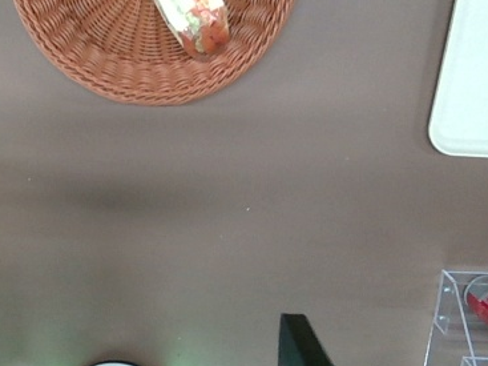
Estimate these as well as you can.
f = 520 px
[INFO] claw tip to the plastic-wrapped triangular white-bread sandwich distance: 353 mm.
